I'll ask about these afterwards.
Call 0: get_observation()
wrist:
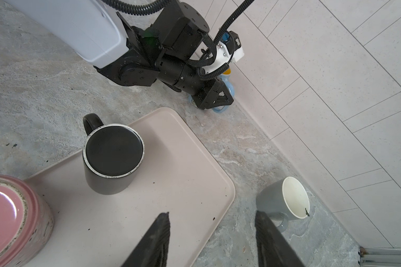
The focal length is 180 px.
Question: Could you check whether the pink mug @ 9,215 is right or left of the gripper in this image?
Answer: left

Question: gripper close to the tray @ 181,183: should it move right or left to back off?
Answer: right

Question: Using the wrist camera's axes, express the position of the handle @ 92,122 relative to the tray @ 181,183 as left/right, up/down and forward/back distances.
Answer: 12.0 cm to the left, 12.3 cm up, 10.6 cm back

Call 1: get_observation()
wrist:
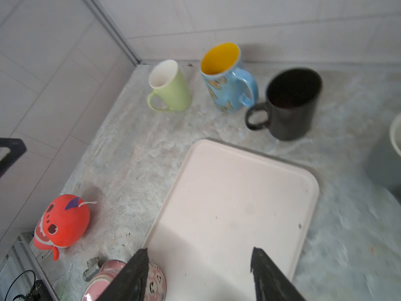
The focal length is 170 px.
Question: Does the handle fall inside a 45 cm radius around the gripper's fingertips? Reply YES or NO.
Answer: YES

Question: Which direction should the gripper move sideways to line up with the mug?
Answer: right

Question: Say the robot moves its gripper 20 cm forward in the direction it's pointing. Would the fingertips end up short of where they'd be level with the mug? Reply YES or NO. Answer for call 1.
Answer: YES

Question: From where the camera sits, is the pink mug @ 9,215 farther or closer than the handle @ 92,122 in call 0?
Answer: closer

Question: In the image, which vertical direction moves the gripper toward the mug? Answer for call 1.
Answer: up

